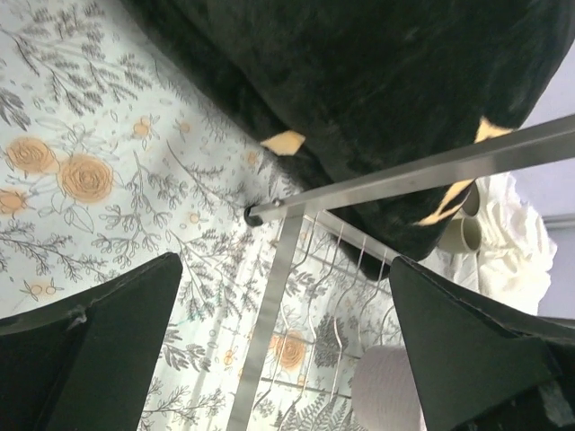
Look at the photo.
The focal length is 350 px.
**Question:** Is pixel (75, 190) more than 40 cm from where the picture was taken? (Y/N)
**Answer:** N

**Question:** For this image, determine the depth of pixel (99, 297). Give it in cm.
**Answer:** 9.6 cm

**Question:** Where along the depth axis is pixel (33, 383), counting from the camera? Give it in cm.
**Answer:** 6.7 cm

